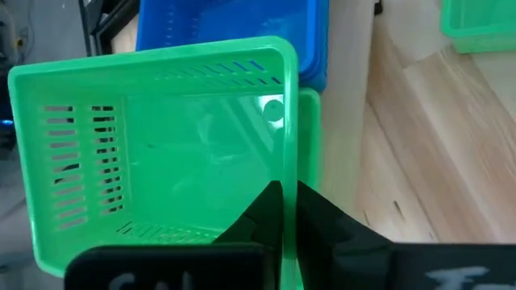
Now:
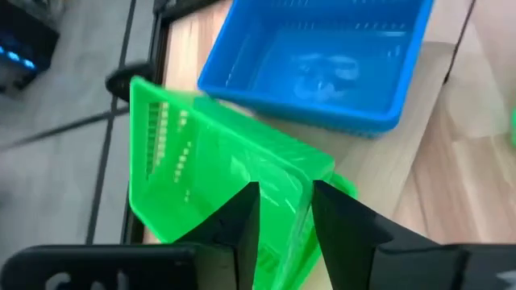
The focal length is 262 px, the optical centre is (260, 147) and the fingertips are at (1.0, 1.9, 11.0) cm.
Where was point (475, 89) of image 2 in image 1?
[410, 9]
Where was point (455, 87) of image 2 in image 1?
[391, 14]
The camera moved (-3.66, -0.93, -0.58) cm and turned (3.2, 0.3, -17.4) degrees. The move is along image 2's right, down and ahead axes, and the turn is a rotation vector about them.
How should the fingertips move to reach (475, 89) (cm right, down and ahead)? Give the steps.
In image 1: (410, 9)
Lens distortion: small
With the camera's turn undone = (410, 9) rotated by (-3.2, -0.3, 17.4) degrees = (436, 76)
Shift in x = 436 - 475 = -39 px
Pixels from centre = 436 - 260 = 176 px
Depth = (focal length * move right - pixels from centre * move ahead) / shift = (262 * (-3.66) - 176 * (-0.58)) / (-39) = (-958.92 - (-102.08)) / (-39) = -856.84 / (-39) = 22.0 cm
Right of the camera: about 18.3 cm
Down from the camera: about -5.0 cm
Offset = (right, down, depth) - fingertips = (18.3, -5.0, 22.0) - (1.0, 1.9, 11.0) = (17.3, -6.9, 11.0) cm
Would closing now pinch that exact spot? no
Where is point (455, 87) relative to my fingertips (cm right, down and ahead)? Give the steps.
In image 1: (391, 14)
Lens distortion: small
With the camera's turn undone = (391, 14) rotated by (-3.2, -0.3, 17.4) degrees = (417, 75)
Shift in x = 417 - 455 = -38 px
Pixels from centre = 417 - 260 = 157 px
Depth = (focal length * move right - pixels from centre * move ahead) / shift = (262 * (-3.66) - 157 * (-0.58)) / (-38) = (-958.92 - (-91.06)) / (-38) = -867.86 / (-38) = 22.8 cm
Right of the camera: about 17.2 cm
Down from the camera: about -5.3 cm
Offset = (right, down, depth) - fingertips = (17.2, -5.3, 22.8) - (1.0, 1.9, 11.0) = (16.2, -7.2, 11.8) cm
Would closing now pinch that exact spot? no
